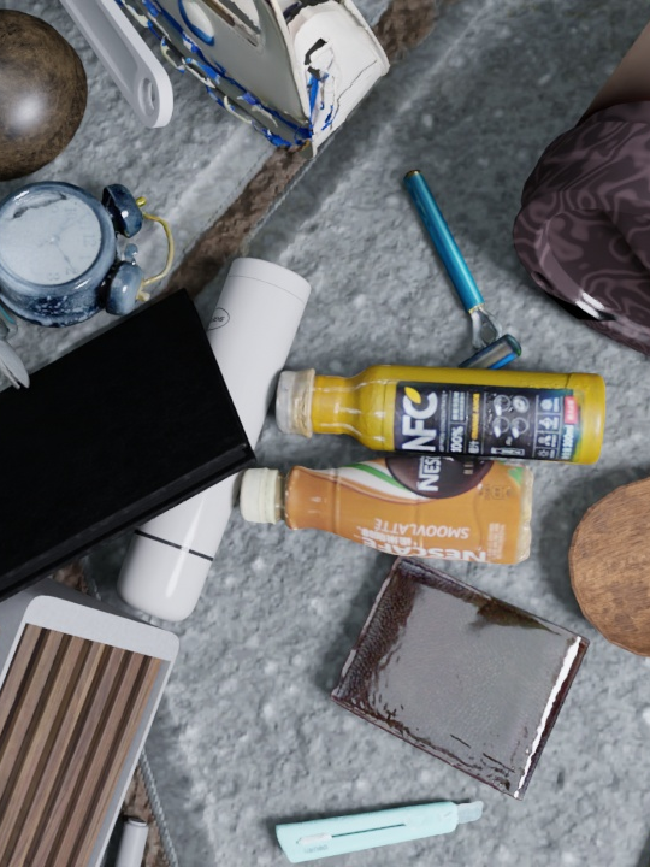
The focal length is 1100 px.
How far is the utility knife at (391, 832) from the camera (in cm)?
63.5
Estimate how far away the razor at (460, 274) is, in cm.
68.6
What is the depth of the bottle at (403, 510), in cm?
64.6
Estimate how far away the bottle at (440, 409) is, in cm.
65.3
